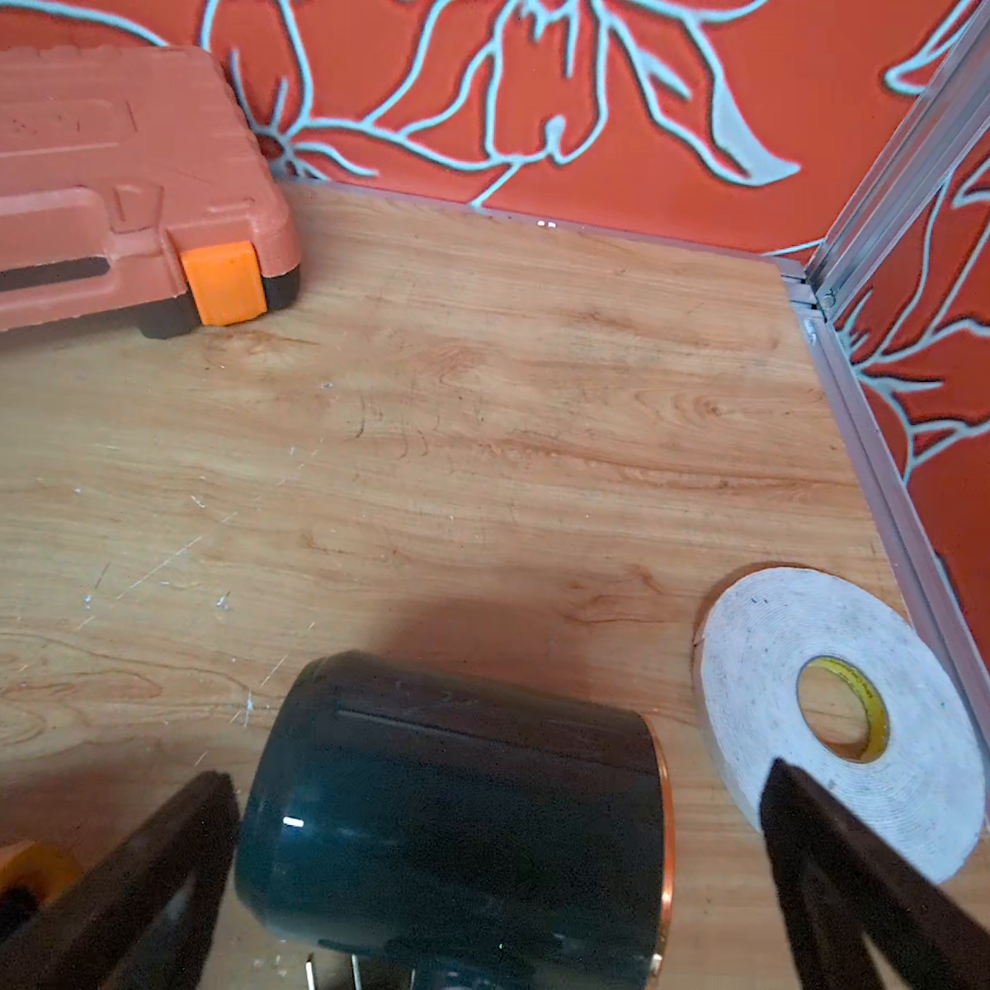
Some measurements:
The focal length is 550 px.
tool-frame move to the black hair dryer seen at (x=454, y=813)	left: 0.5 inches; down: 1.8 inches; forward: 1.2 inches
sensor-to-tape roll seen at (x=830, y=712) distance	9.8 inches
the tape roll seen at (x=830, y=712) lateral side vs the fingertips	right
